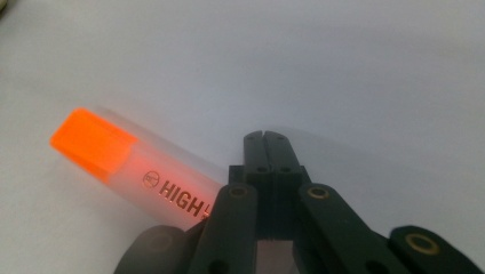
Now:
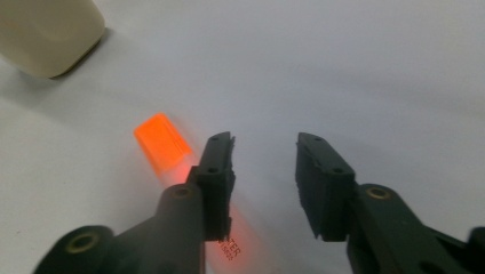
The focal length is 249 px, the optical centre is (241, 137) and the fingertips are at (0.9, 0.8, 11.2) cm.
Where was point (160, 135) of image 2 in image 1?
[90, 132]
